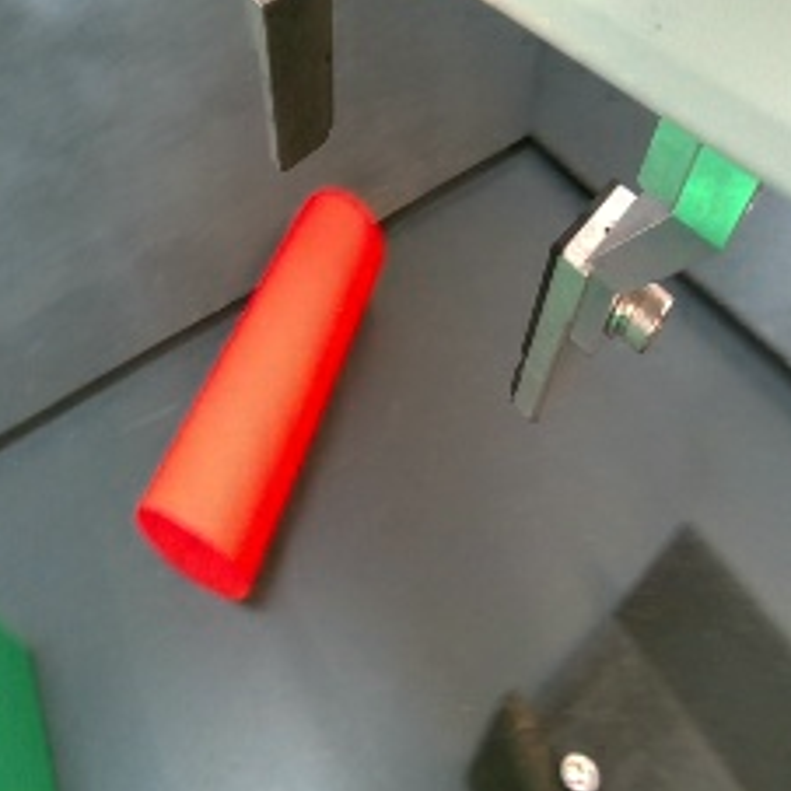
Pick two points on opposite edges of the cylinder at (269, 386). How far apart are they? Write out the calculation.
True size ≈ 4.6 cm
Opposite edges: (219, 361), (319, 411)
Apparent size = sqrt((319 - 219)^2 + (411 - 361)^2) = 112 px
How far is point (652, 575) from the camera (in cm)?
21.0
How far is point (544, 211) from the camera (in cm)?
35.0
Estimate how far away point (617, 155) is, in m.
0.340
